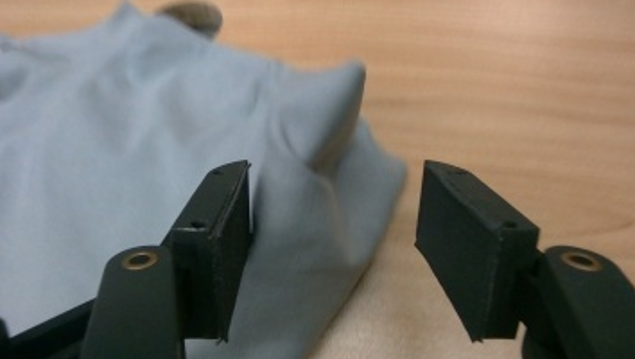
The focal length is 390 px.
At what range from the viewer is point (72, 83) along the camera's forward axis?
19.1 cm

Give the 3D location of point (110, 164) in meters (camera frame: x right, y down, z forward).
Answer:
(-0.090, -0.007, 0.165)

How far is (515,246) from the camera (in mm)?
70

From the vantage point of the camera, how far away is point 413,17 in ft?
0.700

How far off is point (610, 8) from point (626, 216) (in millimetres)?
126

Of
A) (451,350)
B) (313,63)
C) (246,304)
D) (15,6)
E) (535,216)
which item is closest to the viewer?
(246,304)

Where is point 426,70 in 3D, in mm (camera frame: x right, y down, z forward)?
(53, -54, 192)

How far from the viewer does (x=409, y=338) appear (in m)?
0.130

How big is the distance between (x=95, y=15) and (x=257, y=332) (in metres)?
0.227

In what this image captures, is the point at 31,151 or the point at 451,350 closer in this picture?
the point at 451,350

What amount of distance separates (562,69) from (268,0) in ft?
0.529

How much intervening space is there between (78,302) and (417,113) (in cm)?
15.2

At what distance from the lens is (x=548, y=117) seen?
17.4 cm

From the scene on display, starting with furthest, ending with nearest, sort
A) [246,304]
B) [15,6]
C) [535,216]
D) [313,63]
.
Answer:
[15,6] → [313,63] → [535,216] → [246,304]

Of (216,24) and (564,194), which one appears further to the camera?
(216,24)

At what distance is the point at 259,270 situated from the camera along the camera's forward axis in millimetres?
102

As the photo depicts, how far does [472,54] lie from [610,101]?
0.063 metres

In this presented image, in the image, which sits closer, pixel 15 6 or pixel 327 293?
pixel 327 293

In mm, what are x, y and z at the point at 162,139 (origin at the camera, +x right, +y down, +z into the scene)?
(-70, -18, 171)

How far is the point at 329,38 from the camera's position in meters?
0.208

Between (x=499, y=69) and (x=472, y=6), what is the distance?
0.049 m

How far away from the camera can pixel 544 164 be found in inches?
6.39

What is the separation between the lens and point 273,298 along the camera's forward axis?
4.11 inches
